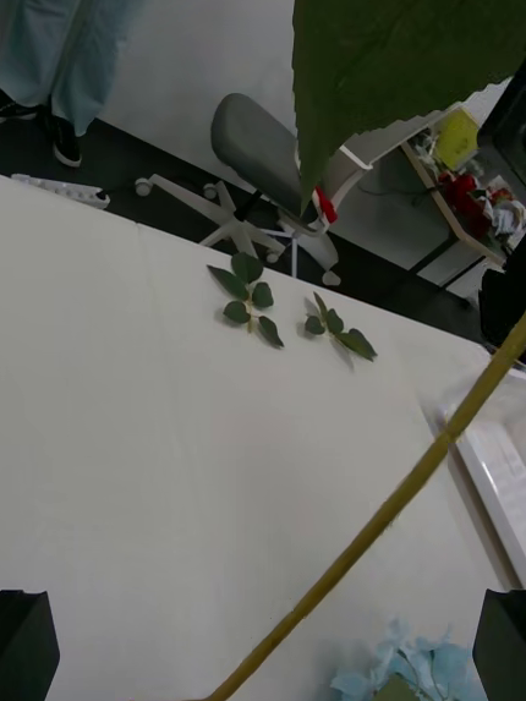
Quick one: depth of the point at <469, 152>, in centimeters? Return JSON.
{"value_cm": 232.2}
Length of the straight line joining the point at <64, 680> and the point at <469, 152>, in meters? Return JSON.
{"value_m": 2.606}
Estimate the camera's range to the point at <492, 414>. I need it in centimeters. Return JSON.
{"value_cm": 83.0}
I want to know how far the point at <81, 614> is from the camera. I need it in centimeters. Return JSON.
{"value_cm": 28.2}
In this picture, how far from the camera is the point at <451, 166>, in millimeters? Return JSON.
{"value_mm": 2343}
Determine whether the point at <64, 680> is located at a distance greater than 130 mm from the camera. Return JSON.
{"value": true}
